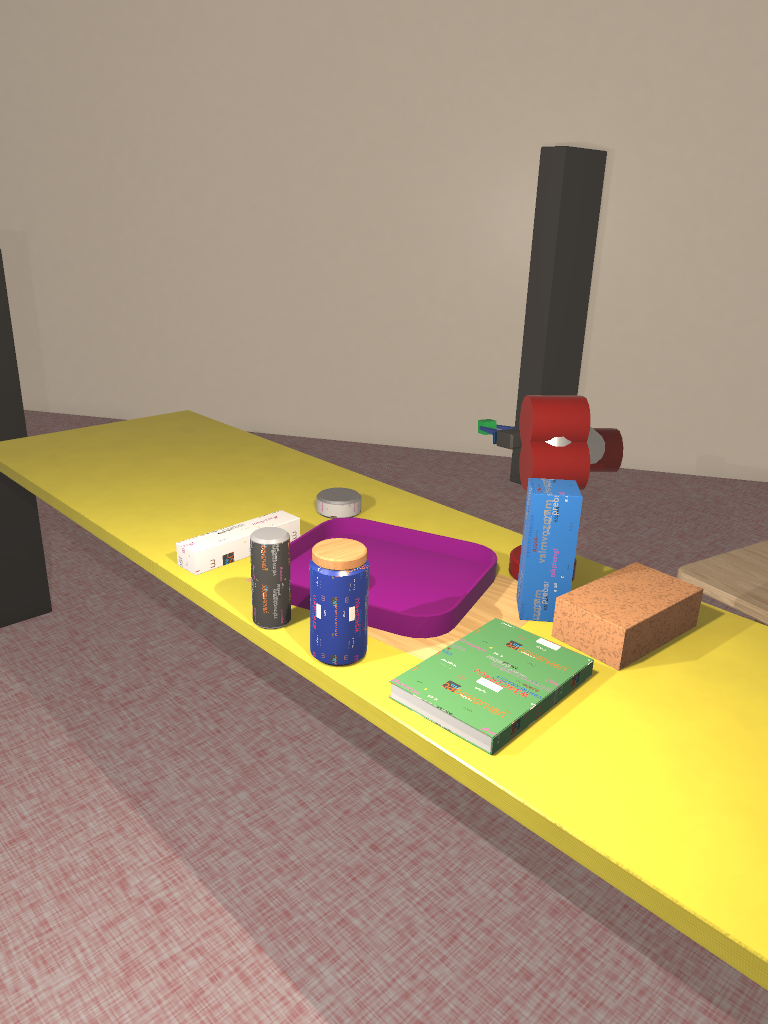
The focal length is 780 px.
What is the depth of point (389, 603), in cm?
114.9
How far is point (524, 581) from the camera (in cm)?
109.8
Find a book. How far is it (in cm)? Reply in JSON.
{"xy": [491, 683], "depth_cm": 92.8}
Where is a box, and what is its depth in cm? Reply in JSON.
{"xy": [626, 614], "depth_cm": 101.9}
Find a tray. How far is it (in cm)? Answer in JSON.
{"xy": [404, 574], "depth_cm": 124.0}
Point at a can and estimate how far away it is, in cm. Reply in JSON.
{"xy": [338, 503], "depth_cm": 144.3}
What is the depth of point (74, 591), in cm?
271.8
